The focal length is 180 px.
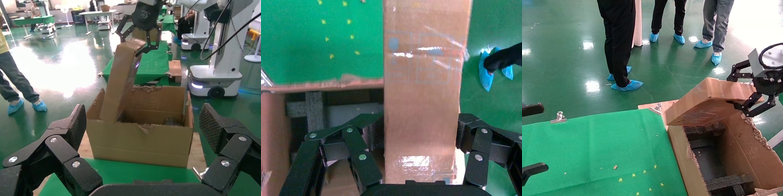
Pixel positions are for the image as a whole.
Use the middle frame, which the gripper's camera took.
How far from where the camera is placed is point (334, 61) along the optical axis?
56.7cm

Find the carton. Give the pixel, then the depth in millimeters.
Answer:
(268, 135), 365 millimeters

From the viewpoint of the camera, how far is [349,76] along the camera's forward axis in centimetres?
57.3

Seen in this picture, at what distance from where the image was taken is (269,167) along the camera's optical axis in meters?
0.355

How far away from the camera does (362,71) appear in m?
0.582

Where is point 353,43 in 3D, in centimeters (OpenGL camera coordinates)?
(-11.8, 17.2, -57.6)

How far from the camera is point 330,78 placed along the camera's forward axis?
22.27 inches

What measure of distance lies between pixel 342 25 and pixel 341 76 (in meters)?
0.158

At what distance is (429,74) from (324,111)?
460 millimetres

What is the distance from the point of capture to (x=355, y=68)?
578 mm

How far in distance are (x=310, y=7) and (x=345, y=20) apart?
3.94 inches

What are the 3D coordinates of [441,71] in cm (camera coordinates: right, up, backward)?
(3.3, 1.7, -11.4)

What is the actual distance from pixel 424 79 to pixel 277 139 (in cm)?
40.8

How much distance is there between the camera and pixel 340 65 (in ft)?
1.869

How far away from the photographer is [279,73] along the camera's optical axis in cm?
54.2

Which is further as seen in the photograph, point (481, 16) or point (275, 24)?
point (481, 16)

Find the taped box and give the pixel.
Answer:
[424,82]

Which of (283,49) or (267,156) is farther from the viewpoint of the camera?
(283,49)
